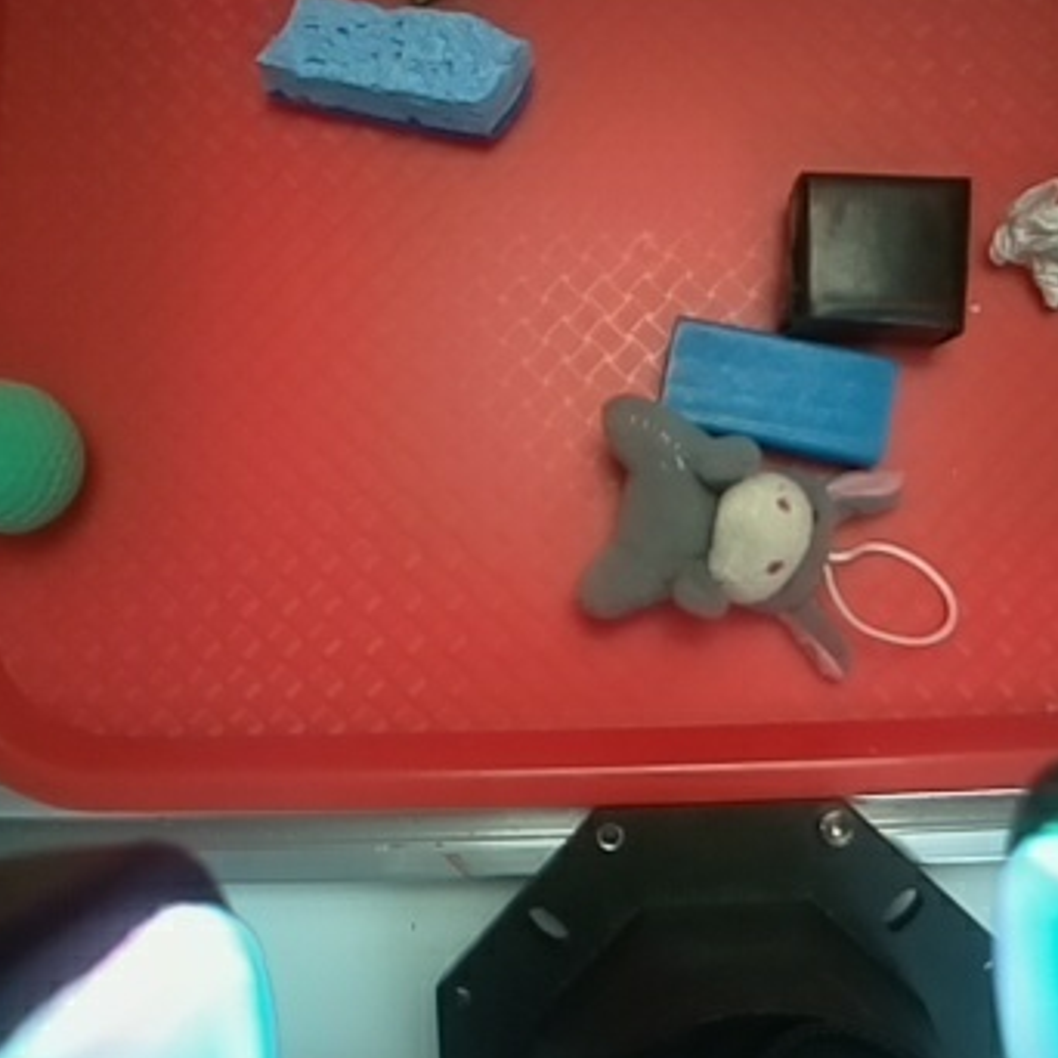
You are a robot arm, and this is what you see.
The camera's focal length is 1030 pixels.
<question>How far back from the lens is the blue sponge located at (x=397, y=63)? Answer in a sentence.</question>
<answer>It's 0.266 meters away.</answer>
<question>How wide does the hand have to open to take the blue sponge located at (x=397, y=63)? Tell me briefly.</question>
<answer>0.030 meters</answer>
<question>What's your best estimate of how long the blue sponge located at (x=397, y=63) is? Tell me briefly.</question>
<answer>Approximately 0.068 meters.</answer>
